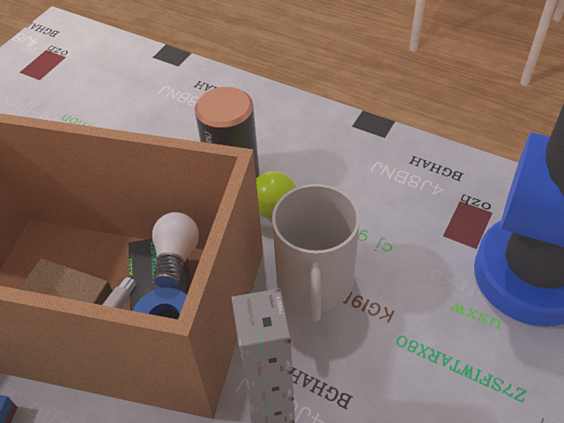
Question: How far is the box at (265, 355) from the plug at (121, 293)? In millimetres, please. Format: JSON
Answer: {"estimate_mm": 218}

Question: Based on this photo, what's the distance between the mug at (315, 229) and the bulb at (173, 247)? In millimetres, please. Format: JSON
Answer: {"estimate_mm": 171}

Question: Is the box at (265, 355) located more distant from the camera compared to the mug at (315, 229)? Format: JSON
Answer: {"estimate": false}

Question: What's the distance from my viewpoint to the plug at (121, 293)? In millimetres, please. Format: JSON
Answer: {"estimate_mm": 641}

Question: Which one is farther, camera-wise: pixel (174, 283) or pixel (420, 110)? Format: JSON
Answer: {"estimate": "pixel (420, 110)"}

